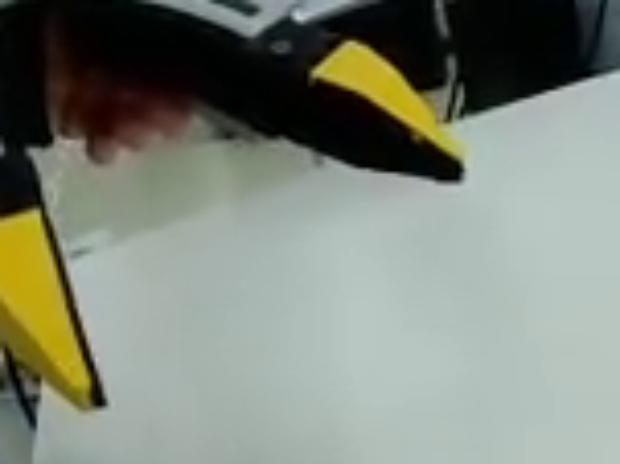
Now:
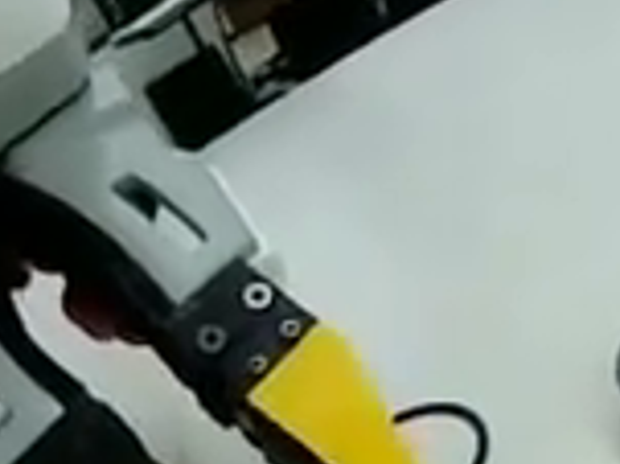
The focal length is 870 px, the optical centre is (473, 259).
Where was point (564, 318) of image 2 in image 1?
out of view
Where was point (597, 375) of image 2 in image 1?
out of view
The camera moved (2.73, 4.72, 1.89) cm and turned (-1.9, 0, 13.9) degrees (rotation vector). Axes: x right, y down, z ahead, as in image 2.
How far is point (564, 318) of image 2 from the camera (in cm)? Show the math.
Same point in image 1: out of view, so can't triangulate
Depth by eye ≈ 22.9 cm
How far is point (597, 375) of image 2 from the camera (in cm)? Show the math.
Same point in image 1: out of view, so can't triangulate
Depth by eye ≈ 20.3 cm
